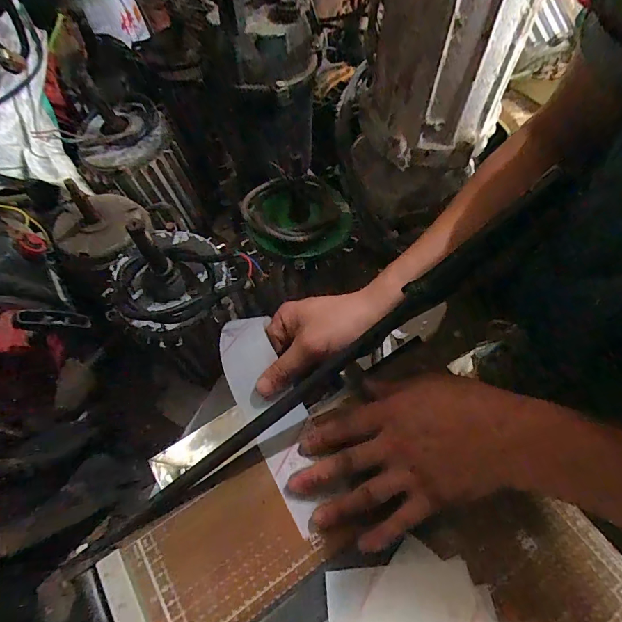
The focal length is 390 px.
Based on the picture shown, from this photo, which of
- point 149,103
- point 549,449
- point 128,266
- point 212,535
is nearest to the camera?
point 549,449

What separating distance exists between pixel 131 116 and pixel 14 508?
519mm

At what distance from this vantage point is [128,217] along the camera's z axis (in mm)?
517

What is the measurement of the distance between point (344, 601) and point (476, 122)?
507 mm

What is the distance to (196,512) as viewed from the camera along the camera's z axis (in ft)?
1.024

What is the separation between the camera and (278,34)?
16.89 inches

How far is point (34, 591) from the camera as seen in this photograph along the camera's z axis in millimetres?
399

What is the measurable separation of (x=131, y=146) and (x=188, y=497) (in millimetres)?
463

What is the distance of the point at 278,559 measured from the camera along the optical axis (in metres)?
0.294

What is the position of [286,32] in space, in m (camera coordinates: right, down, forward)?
(-0.027, -0.308, 0.433)

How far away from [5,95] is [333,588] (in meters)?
0.638

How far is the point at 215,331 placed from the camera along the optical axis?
17.23 inches

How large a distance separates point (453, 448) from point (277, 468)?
14.3cm

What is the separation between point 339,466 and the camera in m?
0.297

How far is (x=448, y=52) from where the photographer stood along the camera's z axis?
398mm

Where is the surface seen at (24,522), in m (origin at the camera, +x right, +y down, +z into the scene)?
(-0.309, 0.228, 0.422)

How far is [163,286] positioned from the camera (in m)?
0.420

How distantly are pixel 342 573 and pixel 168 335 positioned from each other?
27.5 cm

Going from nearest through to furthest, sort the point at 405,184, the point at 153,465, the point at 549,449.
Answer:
the point at 549,449
the point at 153,465
the point at 405,184

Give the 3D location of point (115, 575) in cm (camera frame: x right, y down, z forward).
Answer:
(-14.3, 19.3, 28.5)

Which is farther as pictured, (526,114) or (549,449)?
(526,114)

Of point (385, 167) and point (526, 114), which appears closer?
point (385, 167)

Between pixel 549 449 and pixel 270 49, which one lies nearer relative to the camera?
pixel 549 449
